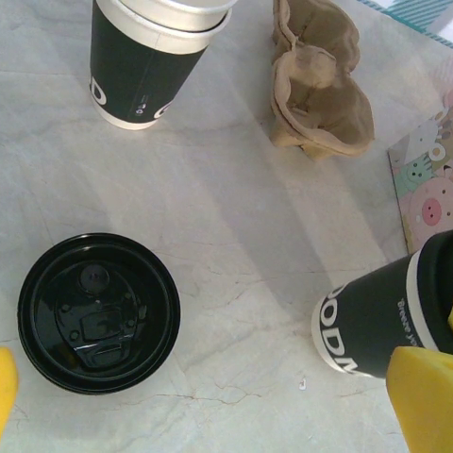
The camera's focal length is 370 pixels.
Would the black lid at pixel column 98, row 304 be described as being to the right of the gripper?
A: Yes
B: No

B

In the direction the gripper is pointing, would moving 20 cm take the fingertips beyond the black lid?
A: Yes
B: No

A

